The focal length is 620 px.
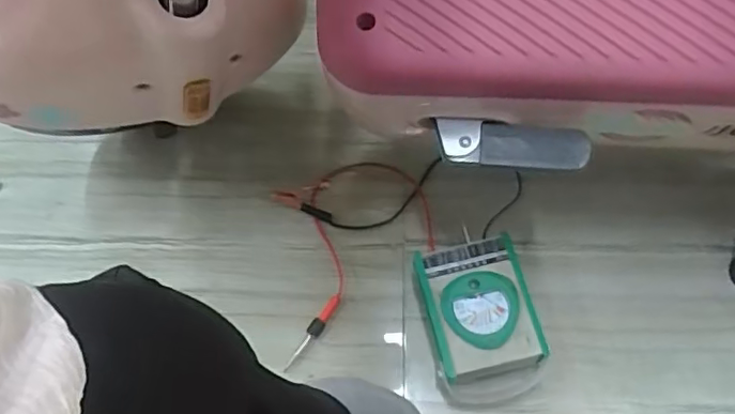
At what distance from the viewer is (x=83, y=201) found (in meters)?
0.89

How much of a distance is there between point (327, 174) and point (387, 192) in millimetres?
91

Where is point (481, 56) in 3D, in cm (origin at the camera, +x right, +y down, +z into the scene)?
(9.6, -12.7, 52.4)

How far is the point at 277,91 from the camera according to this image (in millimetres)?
974

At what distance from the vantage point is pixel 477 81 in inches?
21.13

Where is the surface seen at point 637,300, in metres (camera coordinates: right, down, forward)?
(0.341, 0.118, 0.784)

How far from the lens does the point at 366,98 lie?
0.58 metres

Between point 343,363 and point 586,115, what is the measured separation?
39.9cm

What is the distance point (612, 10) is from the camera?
0.54m

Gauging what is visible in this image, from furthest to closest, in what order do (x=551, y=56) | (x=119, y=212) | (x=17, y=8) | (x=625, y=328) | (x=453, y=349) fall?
1. (x=119, y=212)
2. (x=625, y=328)
3. (x=453, y=349)
4. (x=17, y=8)
5. (x=551, y=56)

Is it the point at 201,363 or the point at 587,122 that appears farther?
the point at 587,122

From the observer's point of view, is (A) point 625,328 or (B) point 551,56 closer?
(B) point 551,56

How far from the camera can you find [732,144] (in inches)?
24.21

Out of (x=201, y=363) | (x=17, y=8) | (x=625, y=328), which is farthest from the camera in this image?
(x=625, y=328)

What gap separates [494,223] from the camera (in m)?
0.80

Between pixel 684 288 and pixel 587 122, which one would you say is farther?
pixel 684 288

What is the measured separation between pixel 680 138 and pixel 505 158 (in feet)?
0.61

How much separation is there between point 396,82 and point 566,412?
17.08 inches

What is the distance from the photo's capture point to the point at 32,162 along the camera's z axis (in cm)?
92.2

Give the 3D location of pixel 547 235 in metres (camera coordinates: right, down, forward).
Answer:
(0.239, 0.038, 0.822)

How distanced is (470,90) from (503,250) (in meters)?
0.25

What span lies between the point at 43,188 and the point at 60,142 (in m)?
0.07

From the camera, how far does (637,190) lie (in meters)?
0.86
